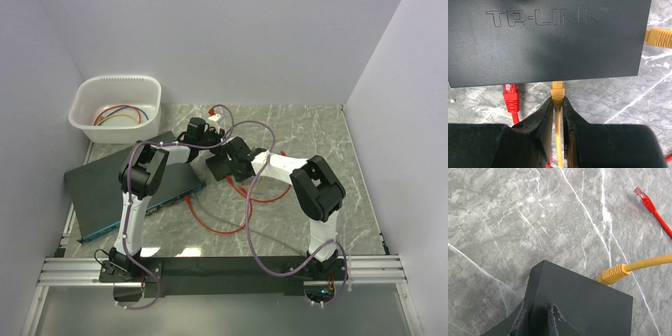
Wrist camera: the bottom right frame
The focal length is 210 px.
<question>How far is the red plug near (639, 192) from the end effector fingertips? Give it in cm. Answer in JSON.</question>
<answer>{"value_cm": 21.2}</answer>
